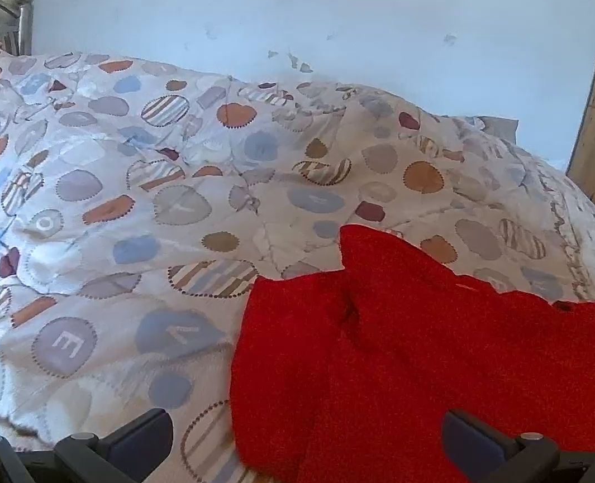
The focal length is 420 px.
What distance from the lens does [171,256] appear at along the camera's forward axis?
403 mm

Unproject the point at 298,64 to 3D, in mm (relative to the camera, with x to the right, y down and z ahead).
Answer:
(-1, -652, 1435)

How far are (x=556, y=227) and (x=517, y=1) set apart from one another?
3.738ft

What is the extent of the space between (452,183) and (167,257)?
42.9 centimetres

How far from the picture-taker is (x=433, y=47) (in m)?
1.343

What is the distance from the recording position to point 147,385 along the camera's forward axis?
10.65 inches

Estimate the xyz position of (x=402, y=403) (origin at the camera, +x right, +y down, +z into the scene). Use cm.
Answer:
(6.8, 10.3, 25.0)

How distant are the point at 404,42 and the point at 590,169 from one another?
827 mm

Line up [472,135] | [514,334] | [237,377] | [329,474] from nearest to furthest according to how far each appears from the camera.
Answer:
[329,474], [237,377], [514,334], [472,135]

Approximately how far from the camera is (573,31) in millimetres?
1201

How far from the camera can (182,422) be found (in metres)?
0.248

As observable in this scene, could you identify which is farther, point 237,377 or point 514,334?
point 514,334

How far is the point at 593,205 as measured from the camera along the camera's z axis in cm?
70.5

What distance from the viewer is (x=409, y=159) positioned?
62.0 centimetres

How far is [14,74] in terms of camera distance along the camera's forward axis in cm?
66.2

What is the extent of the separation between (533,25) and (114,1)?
5.198 feet

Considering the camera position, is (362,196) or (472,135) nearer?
(362,196)

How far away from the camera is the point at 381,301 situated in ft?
1.033

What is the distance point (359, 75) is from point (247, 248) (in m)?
1.201

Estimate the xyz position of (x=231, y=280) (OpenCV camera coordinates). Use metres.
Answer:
(-0.061, 0.035, 0.381)

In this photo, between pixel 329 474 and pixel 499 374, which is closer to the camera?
pixel 329 474

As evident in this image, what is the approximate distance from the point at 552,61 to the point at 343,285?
59.37 inches

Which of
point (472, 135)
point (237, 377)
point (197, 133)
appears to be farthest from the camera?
point (472, 135)
